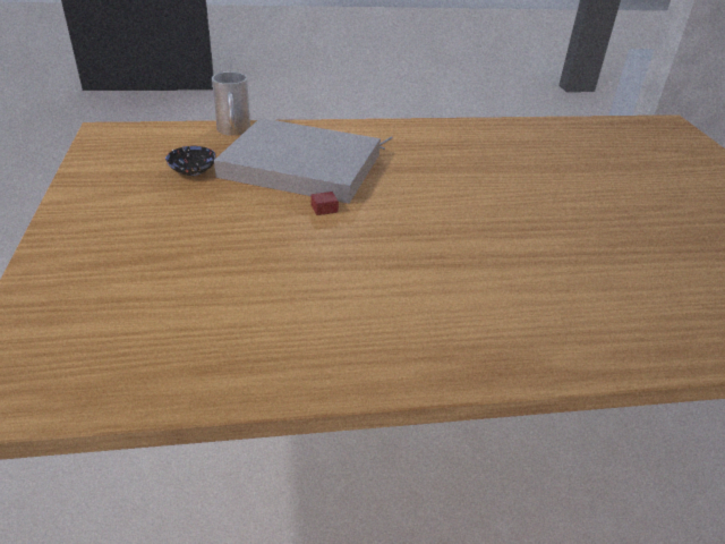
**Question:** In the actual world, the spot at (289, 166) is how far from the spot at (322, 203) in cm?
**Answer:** 11.4

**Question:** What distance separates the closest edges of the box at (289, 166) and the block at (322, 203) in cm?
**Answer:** 0.7

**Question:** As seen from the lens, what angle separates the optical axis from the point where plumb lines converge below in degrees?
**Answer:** 53

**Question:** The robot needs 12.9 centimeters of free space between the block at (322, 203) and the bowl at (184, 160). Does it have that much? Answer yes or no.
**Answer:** Yes.

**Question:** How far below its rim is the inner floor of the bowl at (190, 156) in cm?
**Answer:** 2.7

